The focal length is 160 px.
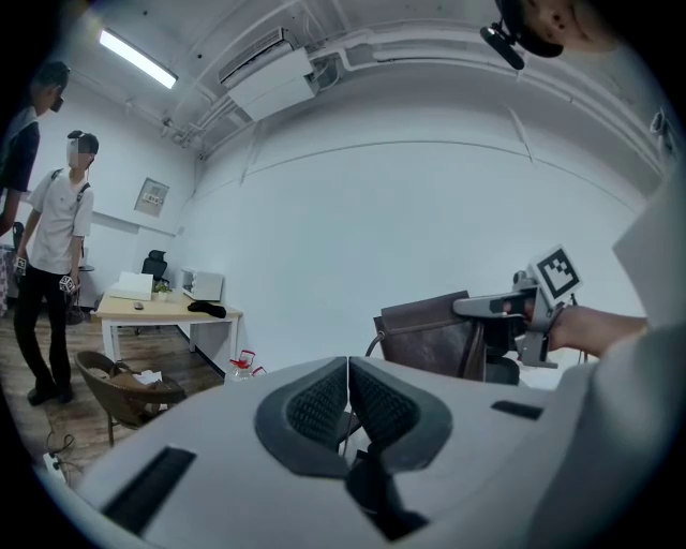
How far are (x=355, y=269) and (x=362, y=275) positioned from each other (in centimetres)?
5.4

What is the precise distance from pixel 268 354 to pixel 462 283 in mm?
1297

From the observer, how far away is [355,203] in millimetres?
964

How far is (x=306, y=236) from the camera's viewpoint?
1059mm

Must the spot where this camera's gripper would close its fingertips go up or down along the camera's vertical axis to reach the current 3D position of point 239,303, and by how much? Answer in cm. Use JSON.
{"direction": "down", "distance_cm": 20.2}

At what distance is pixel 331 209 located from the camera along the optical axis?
1.017 m

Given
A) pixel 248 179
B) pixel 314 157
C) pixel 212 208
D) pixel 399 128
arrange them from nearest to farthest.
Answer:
pixel 399 128, pixel 314 157, pixel 248 179, pixel 212 208

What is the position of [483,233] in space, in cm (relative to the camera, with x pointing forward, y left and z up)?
(67.9, -73.6, 21.4)

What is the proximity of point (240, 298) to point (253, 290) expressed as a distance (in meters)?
0.183

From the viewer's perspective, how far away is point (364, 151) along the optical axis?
1.002m

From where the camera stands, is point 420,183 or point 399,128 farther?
point 399,128

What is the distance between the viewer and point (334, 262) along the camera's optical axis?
953 millimetres

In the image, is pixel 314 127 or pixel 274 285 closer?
pixel 274 285

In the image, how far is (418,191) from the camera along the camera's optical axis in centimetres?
83.2

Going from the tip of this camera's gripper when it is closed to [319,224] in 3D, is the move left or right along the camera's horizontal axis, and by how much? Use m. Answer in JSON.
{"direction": "left", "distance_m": 0.164}

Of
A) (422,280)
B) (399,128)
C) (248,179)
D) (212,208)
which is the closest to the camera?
(422,280)

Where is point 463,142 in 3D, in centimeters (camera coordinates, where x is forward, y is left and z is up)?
(75.9, -81.3, 89.6)

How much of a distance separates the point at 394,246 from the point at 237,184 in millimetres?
1883

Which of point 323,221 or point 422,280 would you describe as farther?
point 323,221

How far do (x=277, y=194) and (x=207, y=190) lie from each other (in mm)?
1782

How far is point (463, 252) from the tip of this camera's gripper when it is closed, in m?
0.866

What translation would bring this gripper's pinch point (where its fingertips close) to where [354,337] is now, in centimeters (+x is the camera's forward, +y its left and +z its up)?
(73.5, -5.0, -29.3)

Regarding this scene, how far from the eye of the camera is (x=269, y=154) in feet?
4.666

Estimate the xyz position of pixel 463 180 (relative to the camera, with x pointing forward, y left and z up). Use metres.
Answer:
(0.743, -0.704, 0.548)

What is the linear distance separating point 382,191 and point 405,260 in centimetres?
45.3

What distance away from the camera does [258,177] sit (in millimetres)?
1401

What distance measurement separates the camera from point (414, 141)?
0.884m
